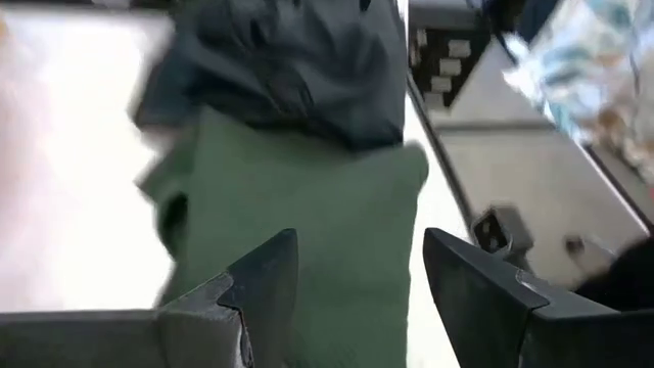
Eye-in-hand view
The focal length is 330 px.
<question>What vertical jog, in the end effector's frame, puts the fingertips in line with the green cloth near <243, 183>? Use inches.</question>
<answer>Move the gripper 2.1 in down.</answer>
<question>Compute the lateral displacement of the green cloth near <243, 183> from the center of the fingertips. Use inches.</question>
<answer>About 3.8 in to the left.</answer>
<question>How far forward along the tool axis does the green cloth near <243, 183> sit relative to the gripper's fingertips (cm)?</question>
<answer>Looks like 21.5 cm.</answer>
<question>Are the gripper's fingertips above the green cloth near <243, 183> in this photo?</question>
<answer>No.</answer>
